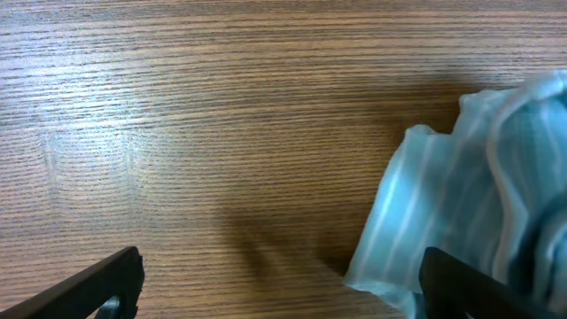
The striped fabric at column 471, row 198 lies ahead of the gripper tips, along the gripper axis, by 0.016 meters.
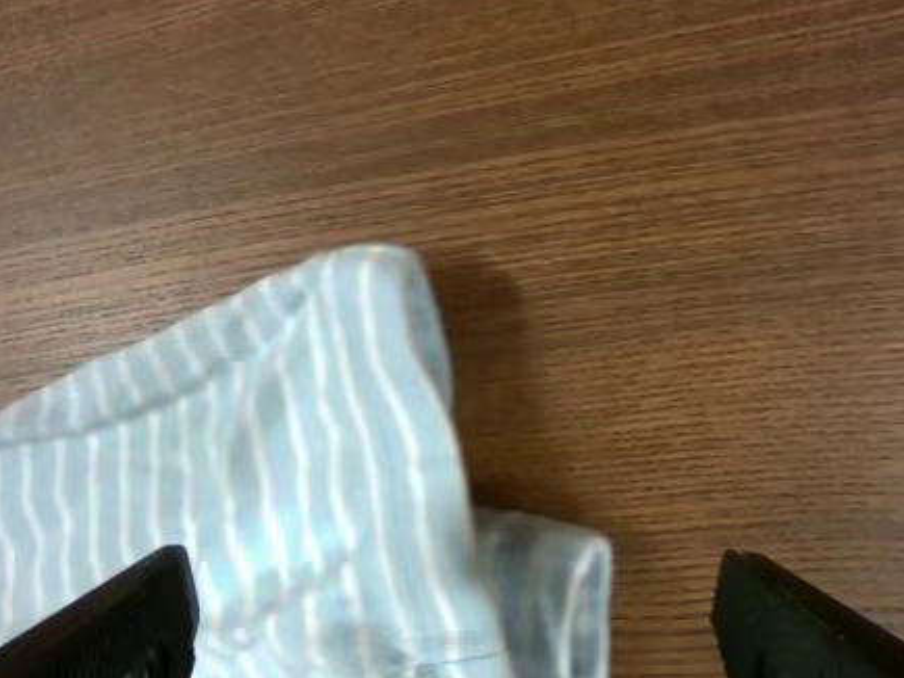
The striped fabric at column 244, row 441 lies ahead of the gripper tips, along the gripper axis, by 0.079 meters.
